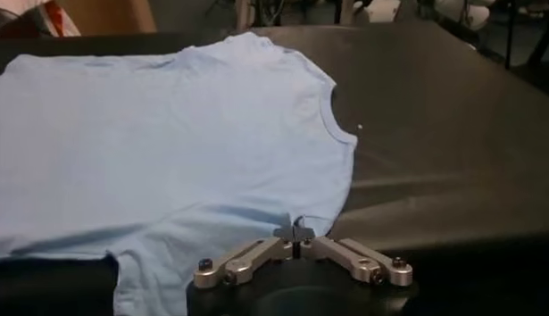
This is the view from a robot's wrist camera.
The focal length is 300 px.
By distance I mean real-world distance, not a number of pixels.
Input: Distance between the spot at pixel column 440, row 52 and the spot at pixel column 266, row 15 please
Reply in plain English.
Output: Approximately 80.0 inches.
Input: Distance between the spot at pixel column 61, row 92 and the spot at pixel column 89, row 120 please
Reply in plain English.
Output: Approximately 4.6 inches.
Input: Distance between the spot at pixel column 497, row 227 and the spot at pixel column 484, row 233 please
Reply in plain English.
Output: Approximately 0.7 inches.
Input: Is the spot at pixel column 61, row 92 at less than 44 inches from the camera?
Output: yes
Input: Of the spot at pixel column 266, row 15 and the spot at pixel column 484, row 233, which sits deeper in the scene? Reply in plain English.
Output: Probably the spot at pixel column 266, row 15.
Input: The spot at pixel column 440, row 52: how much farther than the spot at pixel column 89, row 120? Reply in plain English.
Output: It's 6.1 inches deeper.
